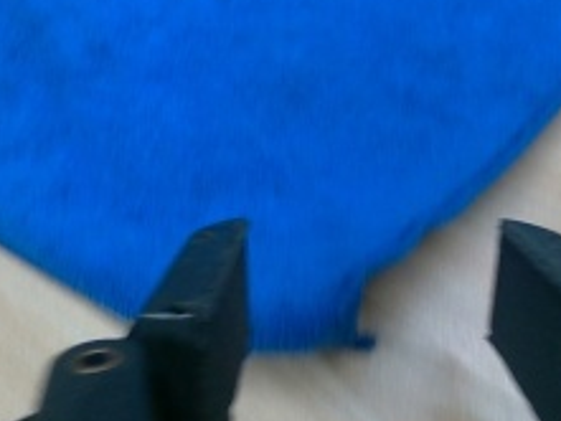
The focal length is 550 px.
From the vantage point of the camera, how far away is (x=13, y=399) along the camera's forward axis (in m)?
0.160

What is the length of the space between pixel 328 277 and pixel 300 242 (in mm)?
14

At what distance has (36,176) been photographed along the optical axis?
192 mm

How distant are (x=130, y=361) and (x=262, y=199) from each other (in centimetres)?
10.8

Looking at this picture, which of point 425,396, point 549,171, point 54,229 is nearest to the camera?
point 425,396

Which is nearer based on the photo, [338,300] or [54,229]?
[338,300]

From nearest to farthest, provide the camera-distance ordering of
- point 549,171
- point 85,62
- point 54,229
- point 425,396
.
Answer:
point 425,396, point 549,171, point 54,229, point 85,62

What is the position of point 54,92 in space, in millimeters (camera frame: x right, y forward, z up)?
(-81, 206, 42)

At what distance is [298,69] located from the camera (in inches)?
7.54

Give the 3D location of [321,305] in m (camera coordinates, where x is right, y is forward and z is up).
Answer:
(0.012, 0.154, -0.027)

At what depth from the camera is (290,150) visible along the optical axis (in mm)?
179

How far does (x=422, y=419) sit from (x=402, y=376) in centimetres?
1.2

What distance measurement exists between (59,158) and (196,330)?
0.465ft

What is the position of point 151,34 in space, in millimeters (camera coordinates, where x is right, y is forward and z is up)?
(-47, 210, 65)

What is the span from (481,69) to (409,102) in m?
0.027

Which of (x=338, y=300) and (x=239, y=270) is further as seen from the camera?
(x=338, y=300)

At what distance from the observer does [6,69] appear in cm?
21.5

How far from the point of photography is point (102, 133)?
0.194 m

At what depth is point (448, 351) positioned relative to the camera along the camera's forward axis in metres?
0.144

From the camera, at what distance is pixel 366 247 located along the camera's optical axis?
0.525 feet

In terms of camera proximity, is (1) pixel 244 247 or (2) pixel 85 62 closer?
(1) pixel 244 247

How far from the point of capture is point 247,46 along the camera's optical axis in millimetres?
199
